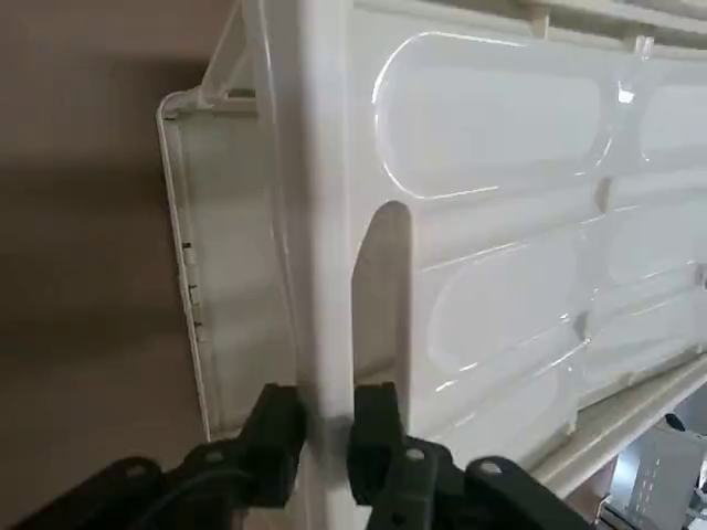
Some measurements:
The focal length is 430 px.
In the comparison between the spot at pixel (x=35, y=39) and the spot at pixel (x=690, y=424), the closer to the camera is the spot at pixel (x=35, y=39).
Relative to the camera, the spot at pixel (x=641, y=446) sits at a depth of 279.8 centimetres.
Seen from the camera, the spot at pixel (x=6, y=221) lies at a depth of 25.7 centimetres.
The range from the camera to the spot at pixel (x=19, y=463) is 29.7 centimetres.
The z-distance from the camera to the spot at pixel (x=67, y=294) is 28.5 centimetres.
